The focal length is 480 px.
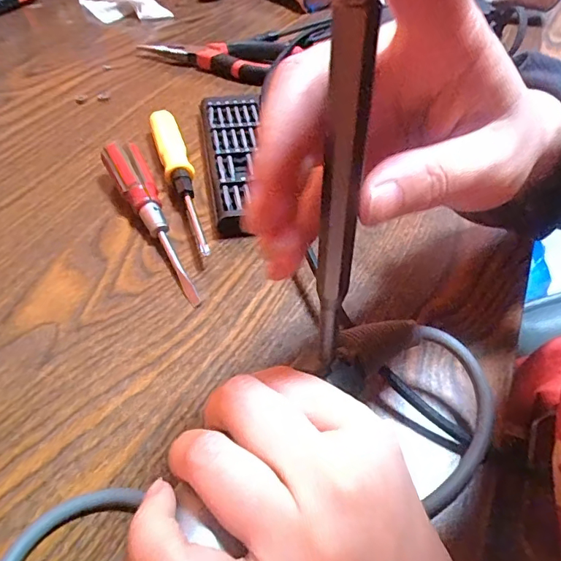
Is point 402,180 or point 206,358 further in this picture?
point 206,358

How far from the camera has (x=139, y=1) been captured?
55.5 cm

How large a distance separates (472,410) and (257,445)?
13.9 centimetres

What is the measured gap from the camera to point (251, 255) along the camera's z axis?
0.981 ft

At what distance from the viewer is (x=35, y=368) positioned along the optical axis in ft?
0.778

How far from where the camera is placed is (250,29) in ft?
1.788

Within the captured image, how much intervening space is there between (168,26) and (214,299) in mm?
394

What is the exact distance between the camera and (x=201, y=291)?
27.7cm

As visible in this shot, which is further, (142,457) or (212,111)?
(212,111)

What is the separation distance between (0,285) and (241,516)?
21.8cm

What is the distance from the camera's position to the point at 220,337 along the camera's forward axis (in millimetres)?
255

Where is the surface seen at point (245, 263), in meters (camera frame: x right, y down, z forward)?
(-0.022, -0.010, 0.294)

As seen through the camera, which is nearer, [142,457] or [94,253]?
[142,457]

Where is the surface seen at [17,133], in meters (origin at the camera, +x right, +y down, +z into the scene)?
(-0.204, -0.114, 0.373)

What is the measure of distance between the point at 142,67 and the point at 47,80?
3.42 inches

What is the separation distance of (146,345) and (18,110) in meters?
0.266

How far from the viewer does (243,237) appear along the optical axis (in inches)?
12.17

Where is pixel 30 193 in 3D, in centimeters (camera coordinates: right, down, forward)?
(-17.1, -5.9, 32.8)

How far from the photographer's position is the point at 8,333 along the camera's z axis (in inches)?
9.87

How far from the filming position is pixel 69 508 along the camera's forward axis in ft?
0.625

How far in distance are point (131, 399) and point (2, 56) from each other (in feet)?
1.314

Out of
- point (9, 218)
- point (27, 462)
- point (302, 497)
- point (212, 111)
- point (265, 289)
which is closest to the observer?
point (302, 497)

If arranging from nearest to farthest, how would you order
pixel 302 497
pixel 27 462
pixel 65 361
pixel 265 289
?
pixel 302 497 < pixel 27 462 < pixel 65 361 < pixel 265 289
